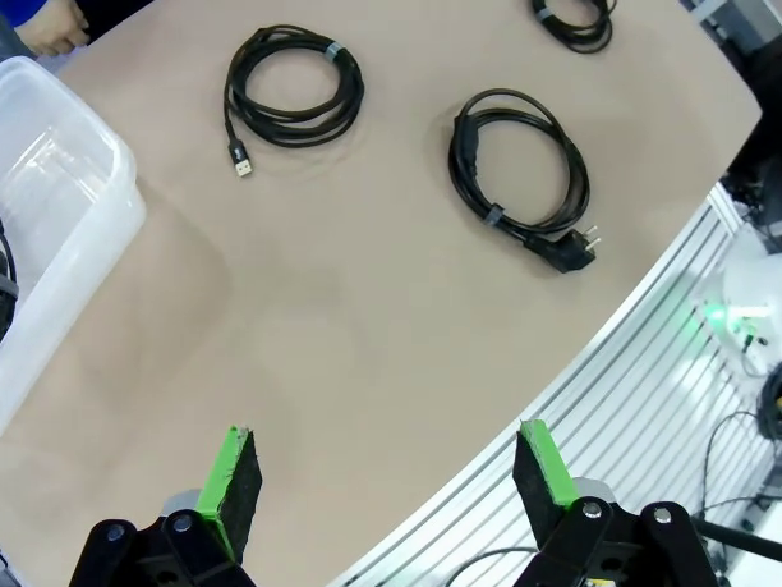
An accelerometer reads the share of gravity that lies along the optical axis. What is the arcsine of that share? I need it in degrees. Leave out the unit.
78
